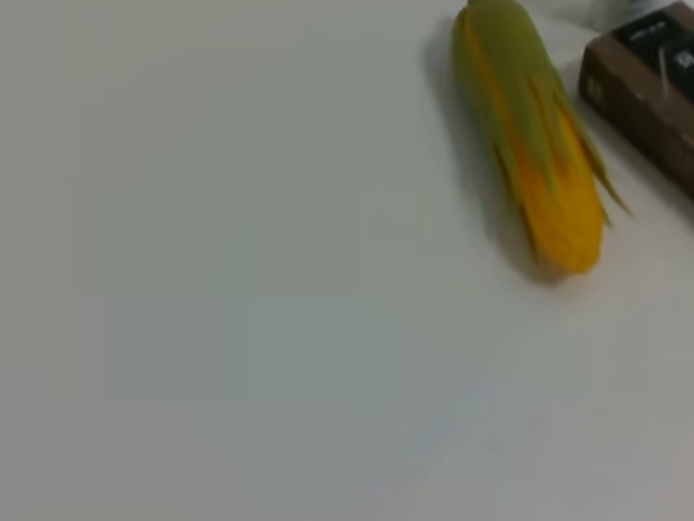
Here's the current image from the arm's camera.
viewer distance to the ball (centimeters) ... not in the image
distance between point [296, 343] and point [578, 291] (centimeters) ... 15.0
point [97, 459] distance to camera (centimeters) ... 46.5
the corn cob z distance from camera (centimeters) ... 52.6
